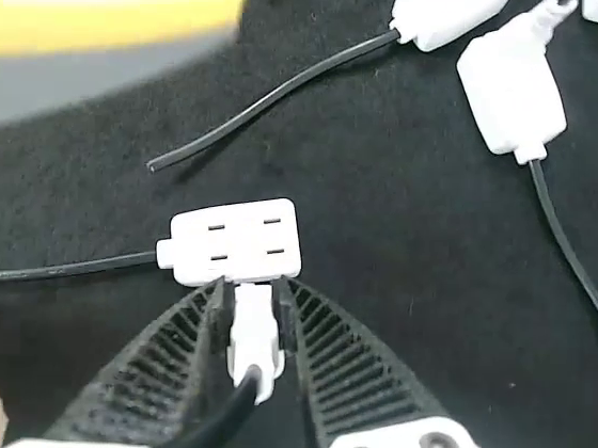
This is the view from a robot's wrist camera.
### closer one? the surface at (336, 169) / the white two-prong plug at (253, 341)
the white two-prong plug at (253, 341)

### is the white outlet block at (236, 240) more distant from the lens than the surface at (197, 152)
no

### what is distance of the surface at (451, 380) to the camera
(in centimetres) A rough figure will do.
19 cm

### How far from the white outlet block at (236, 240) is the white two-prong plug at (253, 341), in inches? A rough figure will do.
3 in

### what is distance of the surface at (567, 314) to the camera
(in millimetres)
200 mm

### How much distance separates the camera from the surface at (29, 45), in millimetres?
222 mm

